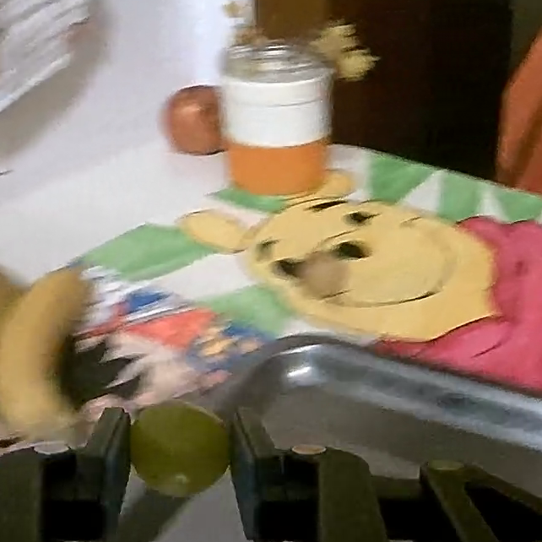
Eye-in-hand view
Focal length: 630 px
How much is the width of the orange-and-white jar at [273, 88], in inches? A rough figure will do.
3 inches or so.

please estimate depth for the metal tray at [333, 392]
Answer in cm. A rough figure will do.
The camera is 28 centimetres from the metal tray at [333, 392].

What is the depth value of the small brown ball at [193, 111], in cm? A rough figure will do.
53 centimetres from the camera.

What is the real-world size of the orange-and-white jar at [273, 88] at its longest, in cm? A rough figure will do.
Best guess, 11 centimetres.

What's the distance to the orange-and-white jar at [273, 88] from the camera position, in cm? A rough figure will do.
Looks like 42 centimetres.

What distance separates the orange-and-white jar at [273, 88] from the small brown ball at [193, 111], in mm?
~120 millimetres

